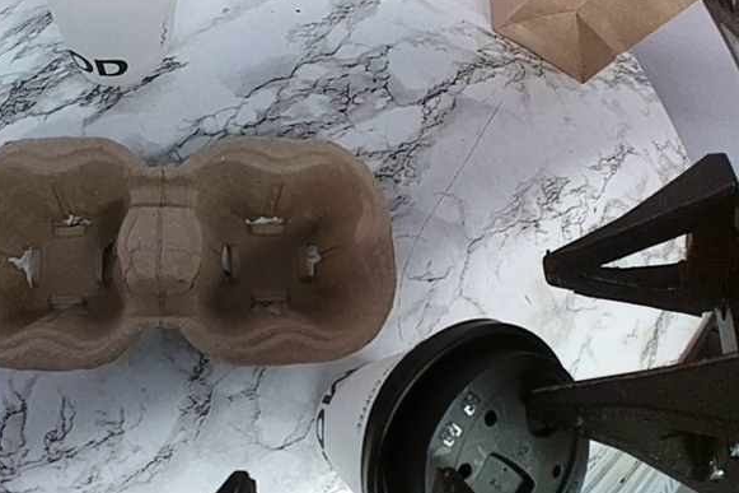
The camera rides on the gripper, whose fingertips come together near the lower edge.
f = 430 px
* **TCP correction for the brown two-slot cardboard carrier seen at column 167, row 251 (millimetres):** left: 73, then up: 22
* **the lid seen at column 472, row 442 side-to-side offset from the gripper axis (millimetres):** right: 36
